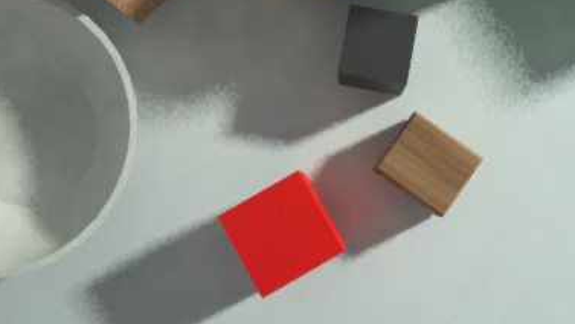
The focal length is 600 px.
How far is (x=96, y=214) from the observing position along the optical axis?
0.248m

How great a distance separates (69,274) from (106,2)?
0.124 metres

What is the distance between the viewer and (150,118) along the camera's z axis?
0.277 metres

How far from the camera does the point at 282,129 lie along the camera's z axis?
271 mm

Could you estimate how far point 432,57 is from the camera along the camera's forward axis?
0.266 meters

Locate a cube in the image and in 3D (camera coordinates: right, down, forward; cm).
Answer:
(377, 49), at (3.7, -4.5, 24.0)

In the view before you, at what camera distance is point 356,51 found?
0.789 ft

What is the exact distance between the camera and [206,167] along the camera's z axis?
0.897 ft

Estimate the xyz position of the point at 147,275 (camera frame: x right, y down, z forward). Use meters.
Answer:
(-0.062, 0.050, 0.274)

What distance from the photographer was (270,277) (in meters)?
0.232

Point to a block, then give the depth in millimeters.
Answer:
(427, 164), 241 millimeters

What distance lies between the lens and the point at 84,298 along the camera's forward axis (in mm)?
276

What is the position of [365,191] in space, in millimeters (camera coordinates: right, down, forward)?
(35, 13, 266)
